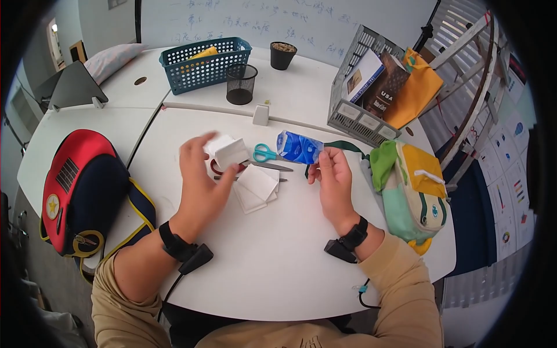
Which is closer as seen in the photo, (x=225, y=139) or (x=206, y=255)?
(x=206, y=255)

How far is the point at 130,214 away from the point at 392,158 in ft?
2.213

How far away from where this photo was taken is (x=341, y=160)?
34.0 centimetres

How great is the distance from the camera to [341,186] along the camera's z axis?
12.58 inches

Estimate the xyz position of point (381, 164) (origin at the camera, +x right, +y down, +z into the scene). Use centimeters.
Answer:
(29.8, -1.2, 40.7)

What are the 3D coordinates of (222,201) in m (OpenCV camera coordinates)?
(-0.077, 0.051, 0.278)

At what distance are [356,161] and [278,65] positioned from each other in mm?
478

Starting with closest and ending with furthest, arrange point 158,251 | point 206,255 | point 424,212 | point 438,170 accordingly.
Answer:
point 158,251 → point 206,255 → point 424,212 → point 438,170

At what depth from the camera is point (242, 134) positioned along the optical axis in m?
0.459

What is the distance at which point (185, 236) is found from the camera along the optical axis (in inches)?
9.56

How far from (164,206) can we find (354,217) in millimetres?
401

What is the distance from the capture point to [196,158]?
0.282 m

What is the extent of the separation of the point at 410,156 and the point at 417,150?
1.61 inches

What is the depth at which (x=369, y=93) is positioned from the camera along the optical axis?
0.466m

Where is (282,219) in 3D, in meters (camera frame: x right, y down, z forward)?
(0.027, 0.106, 0.362)

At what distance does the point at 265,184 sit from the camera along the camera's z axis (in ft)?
1.222

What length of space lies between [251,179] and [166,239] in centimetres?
20.7

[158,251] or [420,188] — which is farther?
[420,188]

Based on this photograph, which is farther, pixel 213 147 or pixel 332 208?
pixel 213 147

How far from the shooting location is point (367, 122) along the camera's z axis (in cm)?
46.8

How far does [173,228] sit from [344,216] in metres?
0.307

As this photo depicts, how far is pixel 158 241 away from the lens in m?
0.223

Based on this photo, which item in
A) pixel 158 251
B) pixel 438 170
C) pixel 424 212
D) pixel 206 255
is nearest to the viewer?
pixel 158 251
